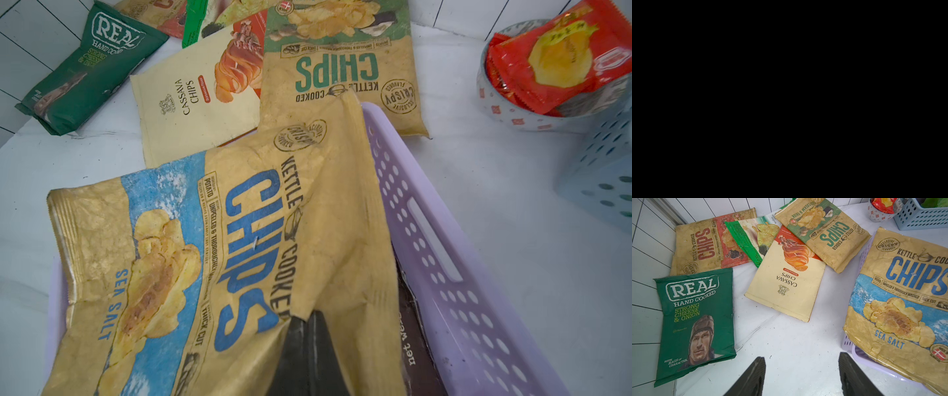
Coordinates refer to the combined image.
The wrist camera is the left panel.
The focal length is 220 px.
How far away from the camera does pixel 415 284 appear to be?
8.68 inches

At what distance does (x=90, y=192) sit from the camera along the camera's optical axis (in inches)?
7.56

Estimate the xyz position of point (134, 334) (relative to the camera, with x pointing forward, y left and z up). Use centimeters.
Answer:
(15.4, 12.1, -8.9)

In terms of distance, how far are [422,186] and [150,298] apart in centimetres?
22.1

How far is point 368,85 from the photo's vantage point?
27.7 centimetres

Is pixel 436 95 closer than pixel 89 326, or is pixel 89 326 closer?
pixel 89 326

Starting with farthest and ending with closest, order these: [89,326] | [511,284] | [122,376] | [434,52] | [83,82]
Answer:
1. [83,82]
2. [434,52]
3. [511,284]
4. [89,326]
5. [122,376]

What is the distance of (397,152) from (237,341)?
168 mm

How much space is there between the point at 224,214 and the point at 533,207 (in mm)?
302

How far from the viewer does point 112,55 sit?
434 millimetres

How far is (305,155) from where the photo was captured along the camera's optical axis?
14.3 cm

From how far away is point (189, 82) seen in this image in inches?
14.28

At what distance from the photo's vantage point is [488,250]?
0.729ft

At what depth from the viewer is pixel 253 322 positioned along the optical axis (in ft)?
0.304

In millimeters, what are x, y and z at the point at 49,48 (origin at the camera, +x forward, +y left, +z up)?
(446, 522, 282)

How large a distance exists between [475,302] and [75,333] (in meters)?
0.291

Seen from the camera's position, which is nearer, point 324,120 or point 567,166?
point 324,120
